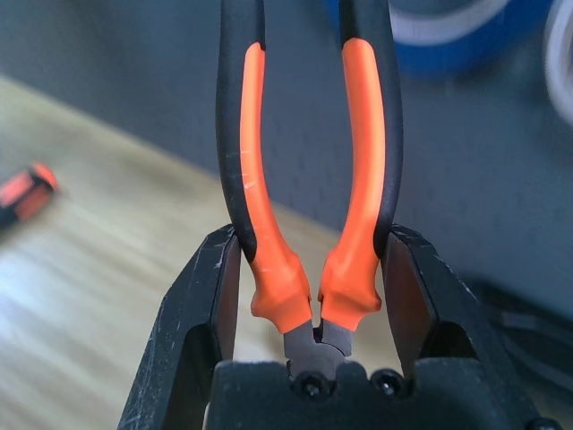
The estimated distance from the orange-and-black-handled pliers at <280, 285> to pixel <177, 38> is 9 inches.
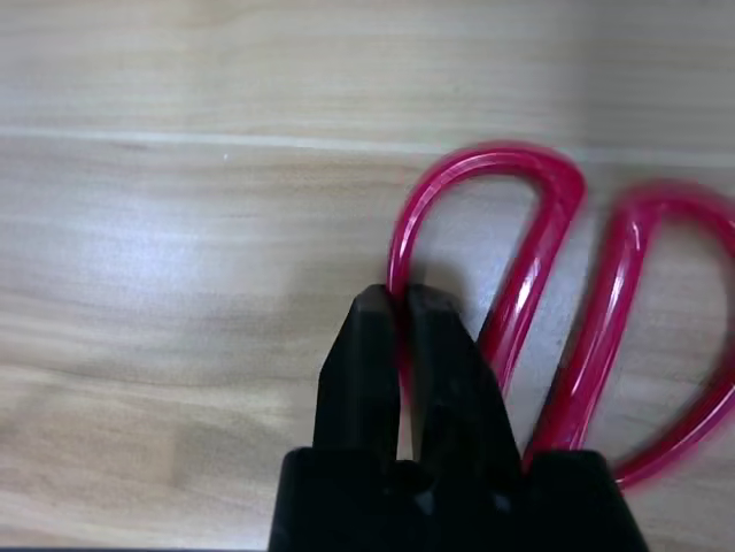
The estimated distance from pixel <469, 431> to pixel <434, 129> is 3 inches.
